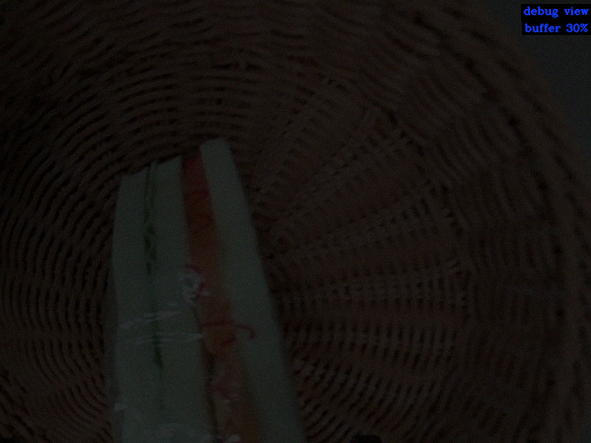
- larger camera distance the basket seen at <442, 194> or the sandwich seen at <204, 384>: The basket
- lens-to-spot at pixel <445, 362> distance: 0.249 m
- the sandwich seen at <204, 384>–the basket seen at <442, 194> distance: 0.127 m
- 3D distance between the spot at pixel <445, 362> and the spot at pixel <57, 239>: 0.181 m
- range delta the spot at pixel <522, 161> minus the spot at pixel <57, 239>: -0.045 m
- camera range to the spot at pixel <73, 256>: 0.244 m
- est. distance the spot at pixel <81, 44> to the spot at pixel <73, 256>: 0.090 m
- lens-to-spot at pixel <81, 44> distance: 0.221 m
